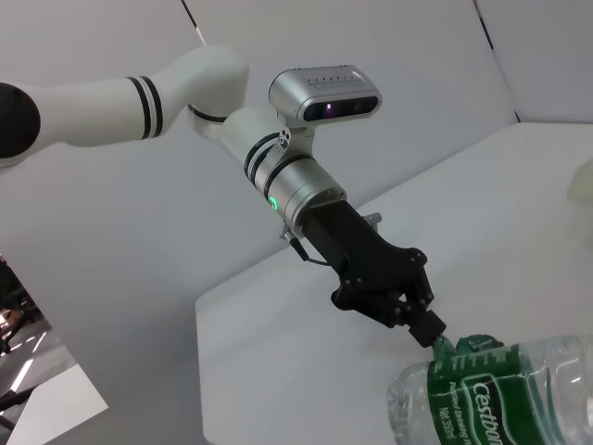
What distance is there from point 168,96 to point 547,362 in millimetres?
371

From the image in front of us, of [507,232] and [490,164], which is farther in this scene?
[490,164]

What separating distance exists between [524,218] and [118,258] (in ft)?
1.87

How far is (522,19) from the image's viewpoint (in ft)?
2.61

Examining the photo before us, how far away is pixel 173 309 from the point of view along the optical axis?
88.2cm

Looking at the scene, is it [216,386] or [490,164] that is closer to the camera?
[216,386]

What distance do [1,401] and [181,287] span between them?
3.22 meters

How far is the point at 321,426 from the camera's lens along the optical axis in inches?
17.26

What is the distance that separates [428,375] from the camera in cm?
33.0

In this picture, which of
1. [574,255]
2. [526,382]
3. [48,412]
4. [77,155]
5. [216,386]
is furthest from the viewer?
[48,412]

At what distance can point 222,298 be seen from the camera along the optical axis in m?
0.82

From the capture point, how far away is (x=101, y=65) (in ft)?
2.60

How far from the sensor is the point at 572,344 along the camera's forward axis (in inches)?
12.34

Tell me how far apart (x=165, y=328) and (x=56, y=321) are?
158mm

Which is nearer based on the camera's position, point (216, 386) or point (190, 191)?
point (216, 386)

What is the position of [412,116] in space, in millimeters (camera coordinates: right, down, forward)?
(178, -174, 910)

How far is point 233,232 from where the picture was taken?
0.88 m

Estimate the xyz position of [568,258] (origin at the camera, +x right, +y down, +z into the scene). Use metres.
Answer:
(0.233, 0.030, 0.497)

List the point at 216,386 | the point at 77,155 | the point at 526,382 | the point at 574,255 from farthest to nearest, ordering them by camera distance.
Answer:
the point at 77,155 > the point at 216,386 > the point at 574,255 > the point at 526,382

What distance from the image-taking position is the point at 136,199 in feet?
2.74

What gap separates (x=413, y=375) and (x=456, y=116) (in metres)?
0.67

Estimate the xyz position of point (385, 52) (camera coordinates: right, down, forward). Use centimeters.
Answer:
(13.0, -26.7, 87.9)

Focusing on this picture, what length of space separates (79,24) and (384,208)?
504 mm
